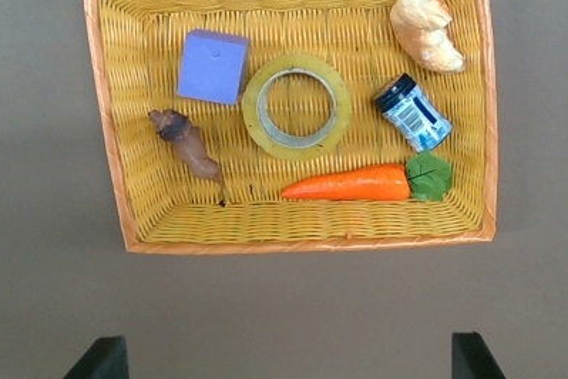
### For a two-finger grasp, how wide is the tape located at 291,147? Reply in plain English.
It's about 11.0 centimeters across.

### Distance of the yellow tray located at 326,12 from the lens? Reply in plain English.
Depth: 58.8 centimeters.

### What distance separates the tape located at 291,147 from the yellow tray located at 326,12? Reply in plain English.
Close to 14.9 centimeters.

